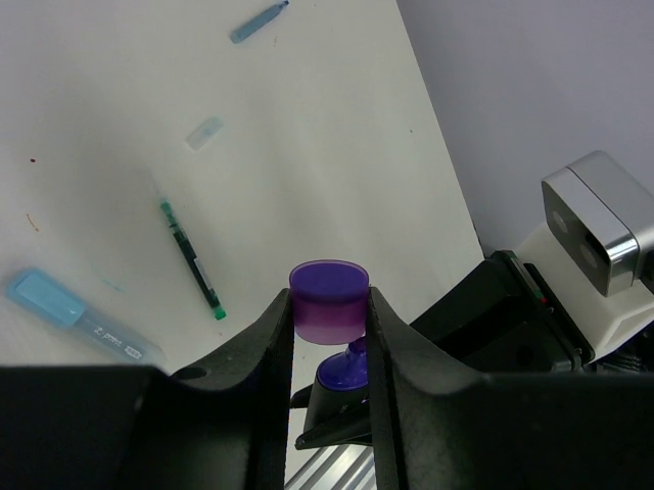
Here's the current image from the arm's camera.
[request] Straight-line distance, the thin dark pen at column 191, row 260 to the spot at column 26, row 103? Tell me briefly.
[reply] I get 163 mm.
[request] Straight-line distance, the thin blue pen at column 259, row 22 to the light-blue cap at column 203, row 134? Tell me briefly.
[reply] I get 156 mm.
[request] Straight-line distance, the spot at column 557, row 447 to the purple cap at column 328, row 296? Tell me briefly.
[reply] I get 100 mm.
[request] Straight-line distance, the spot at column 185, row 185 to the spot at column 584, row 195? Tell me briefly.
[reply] I get 312 mm.
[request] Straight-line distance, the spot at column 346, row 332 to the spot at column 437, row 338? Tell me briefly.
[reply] I get 68 mm.
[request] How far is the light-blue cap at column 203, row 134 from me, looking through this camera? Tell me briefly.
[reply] Roughly 376 mm from the viewpoint.
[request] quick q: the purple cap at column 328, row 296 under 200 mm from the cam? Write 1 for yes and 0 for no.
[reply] 1
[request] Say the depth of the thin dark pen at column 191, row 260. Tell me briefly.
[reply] Estimated at 345 mm.
